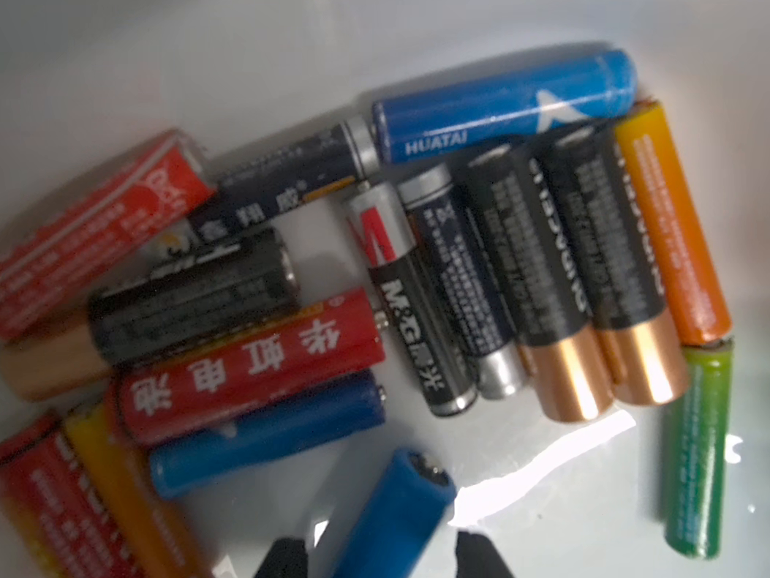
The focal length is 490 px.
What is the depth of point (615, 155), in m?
0.080
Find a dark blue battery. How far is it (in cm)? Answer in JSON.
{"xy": [403, 515], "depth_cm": 9.2}
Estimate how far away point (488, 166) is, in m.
0.080
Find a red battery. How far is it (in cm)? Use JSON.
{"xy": [276, 359], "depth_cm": 8.5}
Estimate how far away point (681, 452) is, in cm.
9.9
